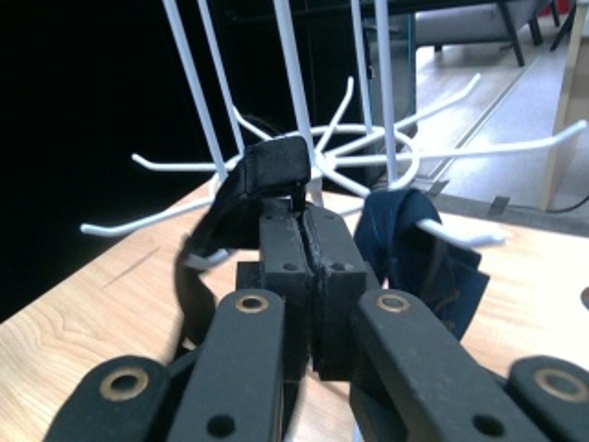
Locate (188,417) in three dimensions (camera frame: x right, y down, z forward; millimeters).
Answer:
(-13, 23, 47)

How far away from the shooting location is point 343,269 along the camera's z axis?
81mm

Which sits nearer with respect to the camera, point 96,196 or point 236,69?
point 96,196

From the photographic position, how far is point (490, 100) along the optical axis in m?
2.399

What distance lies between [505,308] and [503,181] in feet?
4.957

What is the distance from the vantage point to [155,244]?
54.3 cm

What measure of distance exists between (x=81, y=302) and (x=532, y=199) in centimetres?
158.1

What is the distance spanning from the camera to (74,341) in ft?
1.350

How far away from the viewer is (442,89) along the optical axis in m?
2.719

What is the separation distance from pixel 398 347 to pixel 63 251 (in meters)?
1.225

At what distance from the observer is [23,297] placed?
40.39 inches

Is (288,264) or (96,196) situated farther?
(96,196)

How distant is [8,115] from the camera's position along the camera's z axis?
0.916 meters

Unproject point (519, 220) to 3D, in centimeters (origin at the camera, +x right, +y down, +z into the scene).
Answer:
(78.9, -0.3, 145.8)

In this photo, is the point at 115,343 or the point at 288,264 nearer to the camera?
the point at 288,264

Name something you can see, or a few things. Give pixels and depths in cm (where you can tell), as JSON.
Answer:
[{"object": "dark blue cloth", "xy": [418, 249], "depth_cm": 15.1}, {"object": "strap", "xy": [245, 185]}]

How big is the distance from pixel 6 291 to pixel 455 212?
4.927 feet

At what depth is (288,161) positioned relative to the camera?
0.368 feet
